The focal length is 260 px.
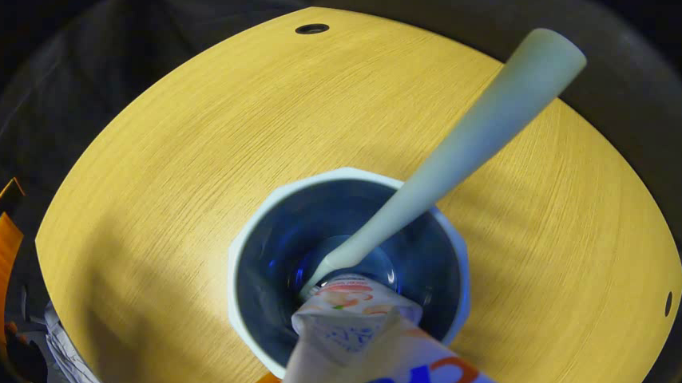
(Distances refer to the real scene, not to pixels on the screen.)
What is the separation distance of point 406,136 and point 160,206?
223 millimetres

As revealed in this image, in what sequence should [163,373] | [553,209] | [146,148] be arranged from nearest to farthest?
[163,373] < [553,209] < [146,148]

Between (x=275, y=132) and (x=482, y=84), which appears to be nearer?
(x=275, y=132)

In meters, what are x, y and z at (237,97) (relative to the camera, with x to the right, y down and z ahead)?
(-0.105, -0.114, 0.234)

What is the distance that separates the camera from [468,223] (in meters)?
0.175

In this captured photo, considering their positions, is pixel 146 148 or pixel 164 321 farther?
pixel 146 148

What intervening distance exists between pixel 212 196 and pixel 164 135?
0.121 meters

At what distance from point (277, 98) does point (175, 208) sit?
14.7cm

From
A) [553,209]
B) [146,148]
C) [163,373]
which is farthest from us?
[146,148]

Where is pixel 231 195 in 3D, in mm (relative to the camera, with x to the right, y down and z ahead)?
(-85, 1, 188)

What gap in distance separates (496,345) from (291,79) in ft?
1.096

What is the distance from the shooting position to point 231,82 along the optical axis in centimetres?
24.6

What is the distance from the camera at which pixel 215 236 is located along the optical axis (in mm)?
175

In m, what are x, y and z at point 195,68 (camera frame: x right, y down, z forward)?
(-0.202, -0.210, 0.276)

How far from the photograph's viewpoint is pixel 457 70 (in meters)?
0.256

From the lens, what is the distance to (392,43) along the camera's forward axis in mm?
278

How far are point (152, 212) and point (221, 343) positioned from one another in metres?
0.141

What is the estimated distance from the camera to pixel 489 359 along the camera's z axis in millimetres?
129

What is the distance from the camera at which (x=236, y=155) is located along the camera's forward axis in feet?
0.666

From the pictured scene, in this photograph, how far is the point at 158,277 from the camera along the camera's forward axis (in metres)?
0.160

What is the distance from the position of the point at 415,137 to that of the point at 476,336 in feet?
0.615

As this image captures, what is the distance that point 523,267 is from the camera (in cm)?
15.9

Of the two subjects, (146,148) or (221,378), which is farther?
(146,148)
